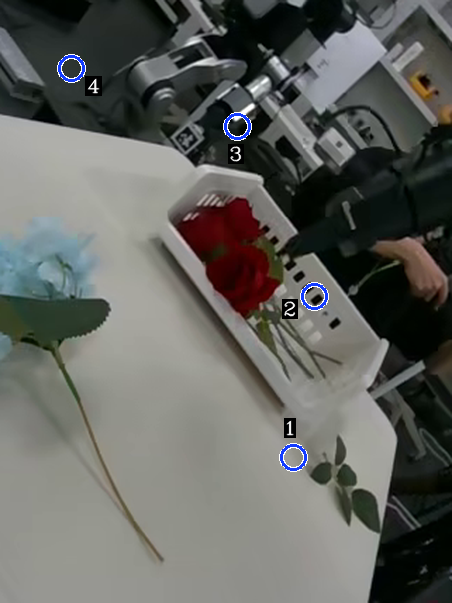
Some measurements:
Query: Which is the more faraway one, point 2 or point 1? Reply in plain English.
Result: Of point 2 and point 1, the one farther from the camera is point 2.
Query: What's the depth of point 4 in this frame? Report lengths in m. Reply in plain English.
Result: The camera is separated from point 4 by 3.22 m.
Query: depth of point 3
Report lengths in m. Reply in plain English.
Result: The camera is separated from point 3 by 2.30 m.
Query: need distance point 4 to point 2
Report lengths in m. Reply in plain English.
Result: The distance separating point 4 and point 2 is roughly 2.81 m.
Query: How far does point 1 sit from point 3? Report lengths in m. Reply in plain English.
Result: The segment joining point 3 and point 1 has a length of 1.83 m.
